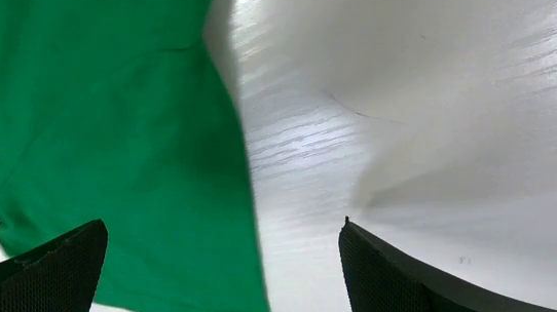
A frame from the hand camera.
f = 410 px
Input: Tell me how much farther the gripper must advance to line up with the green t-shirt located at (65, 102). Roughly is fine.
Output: Approx. 55 millimetres.
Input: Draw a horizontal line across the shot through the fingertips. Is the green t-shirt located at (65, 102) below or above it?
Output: Above.
